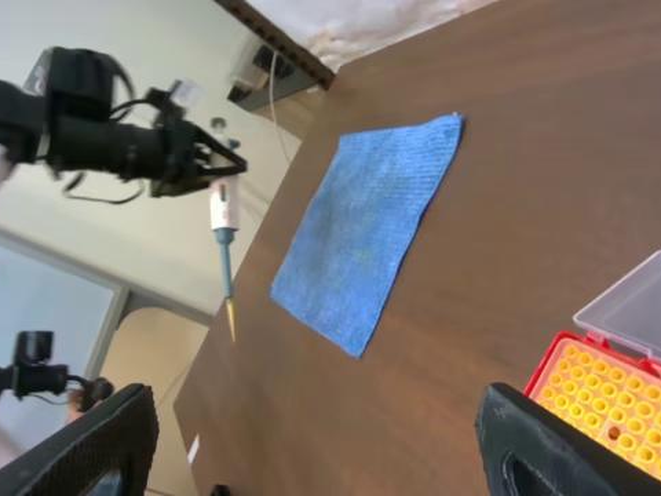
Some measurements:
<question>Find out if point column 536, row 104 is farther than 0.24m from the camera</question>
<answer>yep</answer>
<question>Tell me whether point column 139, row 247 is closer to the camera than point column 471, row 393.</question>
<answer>nope</answer>
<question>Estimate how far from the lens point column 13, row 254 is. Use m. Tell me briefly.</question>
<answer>In this image, the depth of point column 13, row 254 is roughly 1.45m.</answer>
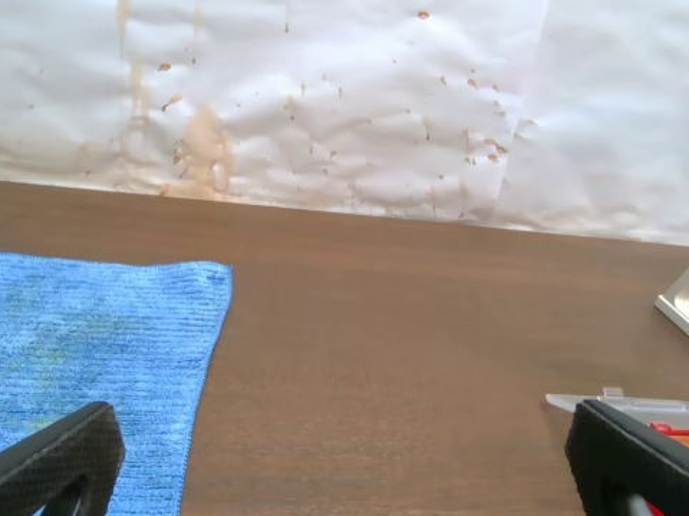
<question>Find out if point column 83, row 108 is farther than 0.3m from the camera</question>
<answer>yep</answer>
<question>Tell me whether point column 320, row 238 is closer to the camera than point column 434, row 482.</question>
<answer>nope</answer>
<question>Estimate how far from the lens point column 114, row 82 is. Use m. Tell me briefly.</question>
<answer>In this image, the depth of point column 114, row 82 is roughly 0.54m.</answer>
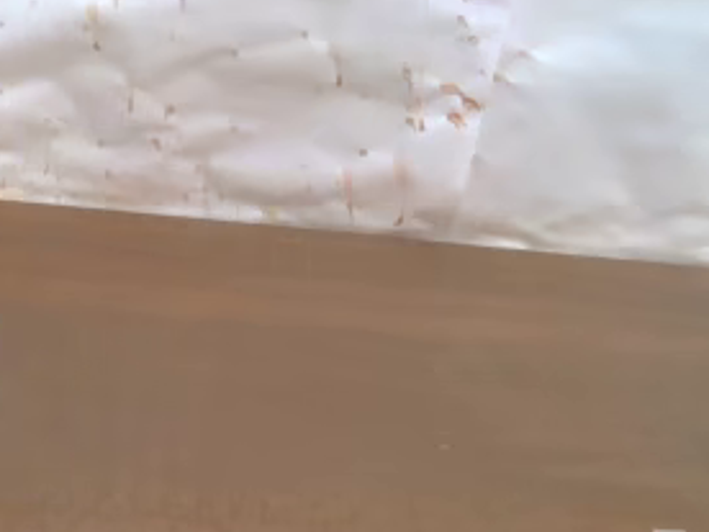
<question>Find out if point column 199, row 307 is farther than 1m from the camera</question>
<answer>nope</answer>
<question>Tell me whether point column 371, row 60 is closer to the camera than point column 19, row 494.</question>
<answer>nope</answer>
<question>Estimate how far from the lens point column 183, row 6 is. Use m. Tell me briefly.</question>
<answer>In this image, the depth of point column 183, row 6 is roughly 0.56m.</answer>
